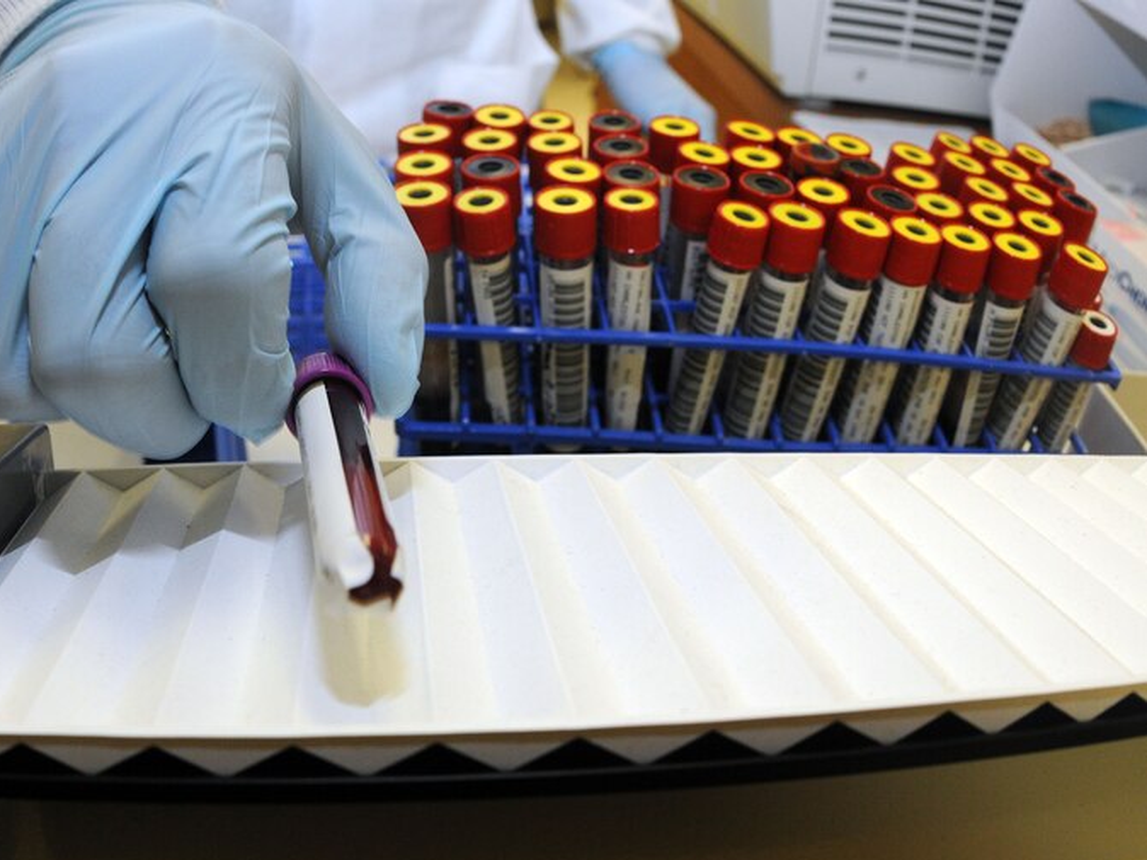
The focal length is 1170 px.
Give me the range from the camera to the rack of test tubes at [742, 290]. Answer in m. The depth is 0.366 meters.
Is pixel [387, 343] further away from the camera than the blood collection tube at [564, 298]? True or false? false
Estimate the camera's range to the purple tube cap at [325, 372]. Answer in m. Somewhere near 0.273 meters.
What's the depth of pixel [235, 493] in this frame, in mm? Around 286 millimeters.
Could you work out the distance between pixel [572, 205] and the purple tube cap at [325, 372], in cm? Looks like 12.5 centimeters.
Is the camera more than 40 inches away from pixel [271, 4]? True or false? false
